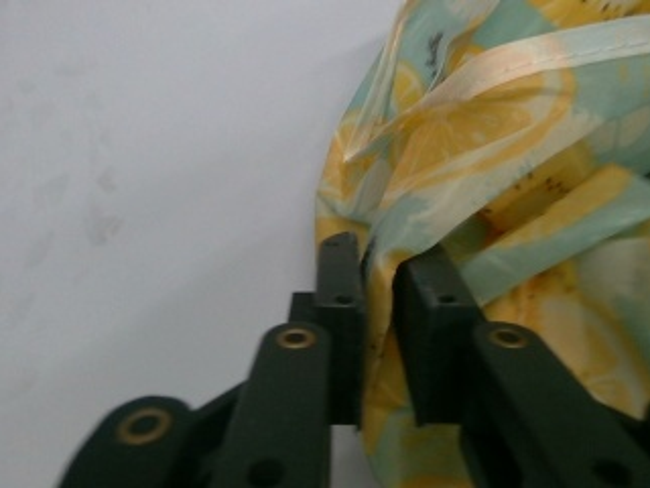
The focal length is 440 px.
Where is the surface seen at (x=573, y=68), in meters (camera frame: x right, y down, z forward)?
(0.050, -0.035, 0.087)

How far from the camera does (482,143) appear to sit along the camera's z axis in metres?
0.092

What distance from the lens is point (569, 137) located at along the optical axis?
8.7 centimetres

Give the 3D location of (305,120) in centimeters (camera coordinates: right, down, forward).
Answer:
(-0.8, -5.2, 18.7)

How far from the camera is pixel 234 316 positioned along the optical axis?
0.473 ft

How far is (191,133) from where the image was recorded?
183mm

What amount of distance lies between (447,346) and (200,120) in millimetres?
151

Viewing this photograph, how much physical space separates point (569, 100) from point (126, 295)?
5.44 inches

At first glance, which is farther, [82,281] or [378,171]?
[82,281]

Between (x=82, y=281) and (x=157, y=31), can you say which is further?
(x=157, y=31)

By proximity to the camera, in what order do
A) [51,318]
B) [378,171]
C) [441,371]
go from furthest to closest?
[51,318] → [378,171] → [441,371]

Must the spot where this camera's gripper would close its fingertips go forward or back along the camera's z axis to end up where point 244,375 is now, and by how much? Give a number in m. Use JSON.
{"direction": "forward", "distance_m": 0.022}

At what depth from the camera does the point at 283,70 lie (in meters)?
0.202

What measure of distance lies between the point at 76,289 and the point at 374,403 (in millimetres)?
113

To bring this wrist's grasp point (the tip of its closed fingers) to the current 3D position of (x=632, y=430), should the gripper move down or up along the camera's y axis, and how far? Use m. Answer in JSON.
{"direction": "down", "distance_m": 0.018}

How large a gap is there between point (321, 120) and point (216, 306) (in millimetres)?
90

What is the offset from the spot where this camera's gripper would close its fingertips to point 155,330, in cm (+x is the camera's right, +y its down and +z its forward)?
(-6.6, 2.0, 2.9)

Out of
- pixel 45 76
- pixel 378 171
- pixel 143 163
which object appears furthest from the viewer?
pixel 45 76

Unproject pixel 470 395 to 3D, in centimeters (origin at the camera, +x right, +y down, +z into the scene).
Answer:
(2.4, 2.5, 7.3)

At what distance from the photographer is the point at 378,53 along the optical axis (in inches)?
8.20

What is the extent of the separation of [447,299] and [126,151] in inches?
5.96

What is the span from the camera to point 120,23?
219 mm

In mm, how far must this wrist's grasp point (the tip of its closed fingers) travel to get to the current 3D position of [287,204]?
62

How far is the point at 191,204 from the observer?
0.166m

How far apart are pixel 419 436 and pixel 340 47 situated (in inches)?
7.14

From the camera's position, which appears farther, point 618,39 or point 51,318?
point 51,318

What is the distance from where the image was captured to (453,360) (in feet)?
0.249
